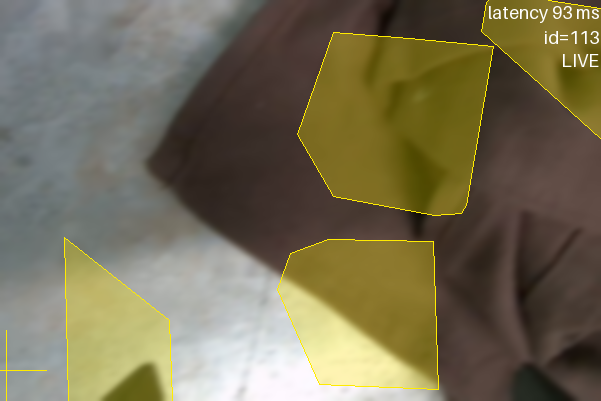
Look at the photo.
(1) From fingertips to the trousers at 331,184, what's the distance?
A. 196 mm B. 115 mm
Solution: B
